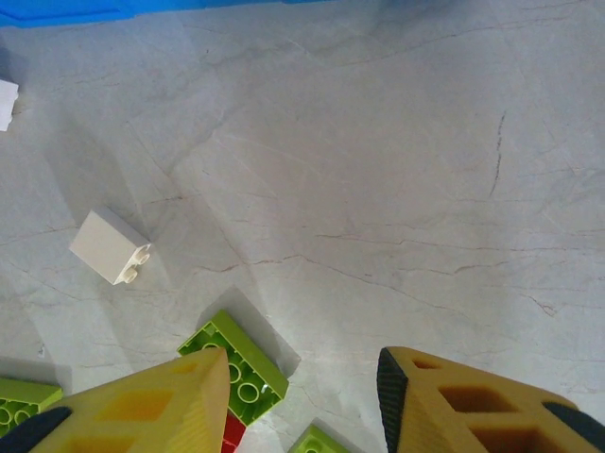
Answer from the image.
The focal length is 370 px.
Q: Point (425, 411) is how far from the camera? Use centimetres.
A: I'd estimate 6.1 centimetres.
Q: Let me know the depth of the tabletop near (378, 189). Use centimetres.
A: It's 21.2 centimetres away.
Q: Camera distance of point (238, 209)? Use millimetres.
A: Looks like 228 millimetres.
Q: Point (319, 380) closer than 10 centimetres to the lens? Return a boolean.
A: False
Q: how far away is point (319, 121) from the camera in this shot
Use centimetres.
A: 21.2 centimetres.
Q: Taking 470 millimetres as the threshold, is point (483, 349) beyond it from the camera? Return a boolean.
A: False
